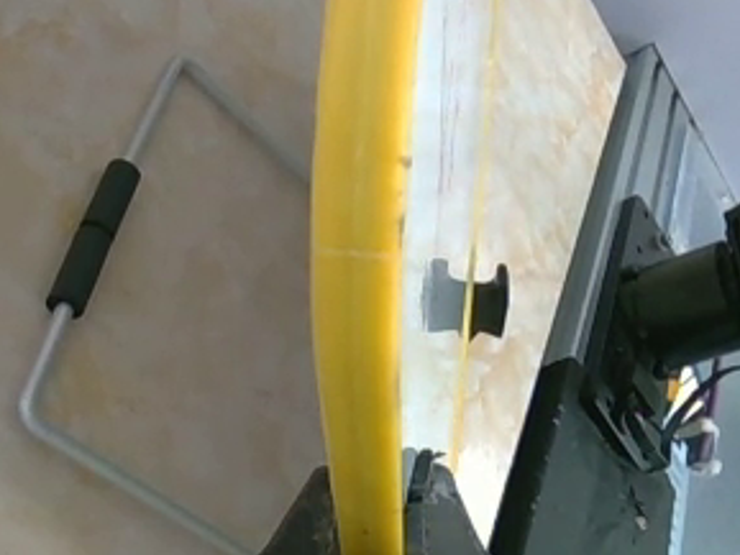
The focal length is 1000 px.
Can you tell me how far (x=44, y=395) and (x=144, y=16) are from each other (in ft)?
0.464

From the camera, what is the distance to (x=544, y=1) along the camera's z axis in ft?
2.156

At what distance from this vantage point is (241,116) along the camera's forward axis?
35.5 cm

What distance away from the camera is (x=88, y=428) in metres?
0.261

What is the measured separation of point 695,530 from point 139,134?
415mm

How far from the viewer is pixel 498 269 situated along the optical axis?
455mm

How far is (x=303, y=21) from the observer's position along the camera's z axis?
1.353ft

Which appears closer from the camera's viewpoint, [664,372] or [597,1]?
[664,372]

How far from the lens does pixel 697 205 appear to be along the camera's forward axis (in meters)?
0.765

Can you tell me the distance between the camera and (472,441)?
413 millimetres

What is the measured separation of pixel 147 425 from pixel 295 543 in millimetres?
179

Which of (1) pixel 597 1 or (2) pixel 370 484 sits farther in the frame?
(1) pixel 597 1

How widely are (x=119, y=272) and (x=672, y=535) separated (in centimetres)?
37.4

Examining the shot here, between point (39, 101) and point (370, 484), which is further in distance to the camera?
point (39, 101)

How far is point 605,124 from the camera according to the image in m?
0.678

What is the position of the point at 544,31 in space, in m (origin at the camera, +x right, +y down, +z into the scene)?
(0.109, -0.152, 0.639)

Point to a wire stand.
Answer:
(85, 254)

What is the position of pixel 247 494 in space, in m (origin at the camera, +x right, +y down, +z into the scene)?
(-0.037, 0.066, 0.298)
